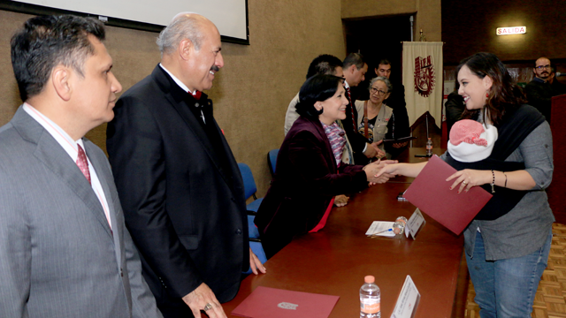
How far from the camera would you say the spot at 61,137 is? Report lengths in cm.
122.4 cm or so.
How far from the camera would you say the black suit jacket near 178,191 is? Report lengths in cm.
149.8 cm or so.
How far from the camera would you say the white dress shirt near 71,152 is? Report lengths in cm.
124.7 cm or so.
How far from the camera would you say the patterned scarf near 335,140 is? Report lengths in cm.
251.6 cm or so.
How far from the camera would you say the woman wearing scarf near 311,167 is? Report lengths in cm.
211.7 cm or so.
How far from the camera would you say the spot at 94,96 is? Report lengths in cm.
125.3 cm or so.
